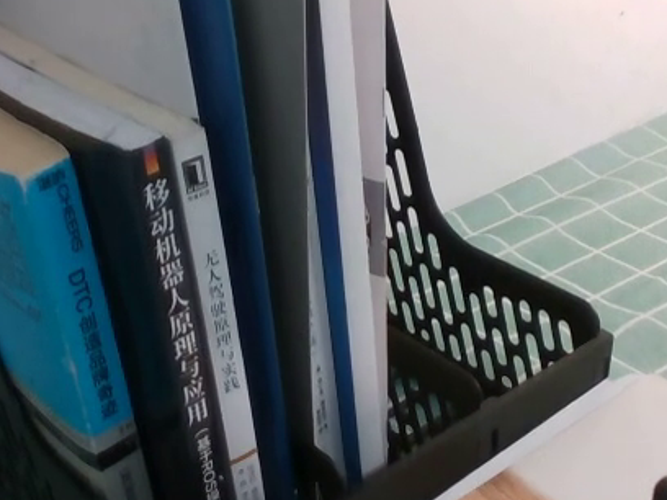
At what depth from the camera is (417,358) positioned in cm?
51.3

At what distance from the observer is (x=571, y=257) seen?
2.409 feet

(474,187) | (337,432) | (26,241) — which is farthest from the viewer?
(474,187)

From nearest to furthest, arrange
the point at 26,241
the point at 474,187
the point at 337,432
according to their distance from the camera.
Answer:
the point at 26,241
the point at 337,432
the point at 474,187

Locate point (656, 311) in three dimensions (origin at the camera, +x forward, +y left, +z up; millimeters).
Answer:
(669, -217, -41)

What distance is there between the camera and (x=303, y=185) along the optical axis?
1.065ft

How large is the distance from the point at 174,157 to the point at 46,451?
160mm

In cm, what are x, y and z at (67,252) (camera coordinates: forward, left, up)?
(32.7, 8.7, -0.1)

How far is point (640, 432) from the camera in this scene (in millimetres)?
476

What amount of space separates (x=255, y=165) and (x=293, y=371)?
8.8 cm

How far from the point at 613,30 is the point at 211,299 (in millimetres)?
634

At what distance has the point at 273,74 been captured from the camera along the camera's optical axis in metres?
0.306

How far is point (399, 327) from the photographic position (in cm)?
61.2

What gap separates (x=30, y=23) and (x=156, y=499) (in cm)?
19.1

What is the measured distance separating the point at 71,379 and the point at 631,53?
0.692 meters

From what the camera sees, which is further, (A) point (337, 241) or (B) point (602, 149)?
(B) point (602, 149)

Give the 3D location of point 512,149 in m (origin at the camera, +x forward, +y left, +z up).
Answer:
(0.838, -0.150, 0.084)

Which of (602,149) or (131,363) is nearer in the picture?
(131,363)

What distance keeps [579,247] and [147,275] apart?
49.3 centimetres

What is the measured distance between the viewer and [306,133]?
12.29 inches

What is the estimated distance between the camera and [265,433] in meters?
0.382

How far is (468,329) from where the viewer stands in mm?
573

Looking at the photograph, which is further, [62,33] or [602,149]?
[602,149]
